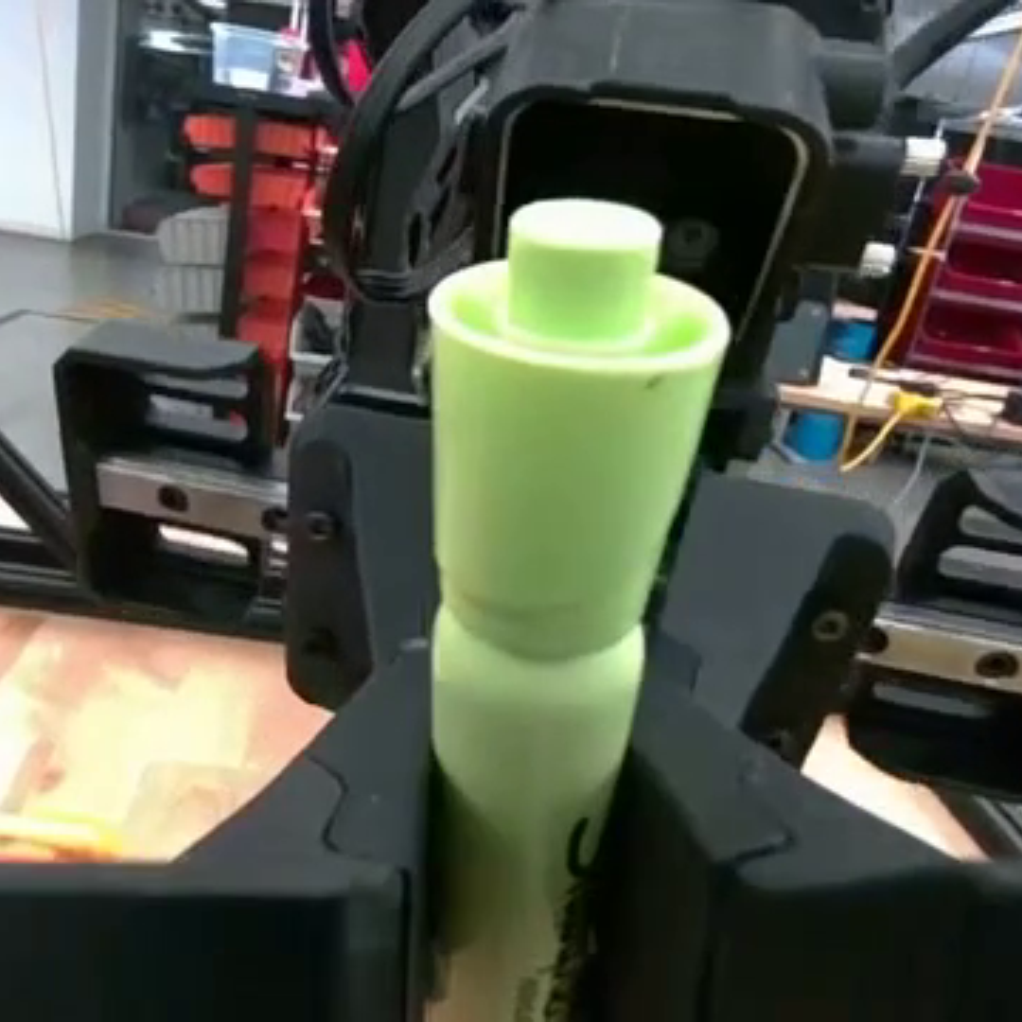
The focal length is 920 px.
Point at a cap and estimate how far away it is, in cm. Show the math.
Location: (552, 484)
Endpoints: (576, 199), (585, 653)
Size in pixels = sqrt((585 - 576)^2 + (653 - 199)^2) = 454 px
Actual size: about 3.1 cm
Depth = focal length * actual size / size in pixels = 920 * 3.1 / 454 = 6.3 cm
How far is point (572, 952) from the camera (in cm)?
8.2
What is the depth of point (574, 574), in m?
0.062
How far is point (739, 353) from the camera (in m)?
0.153
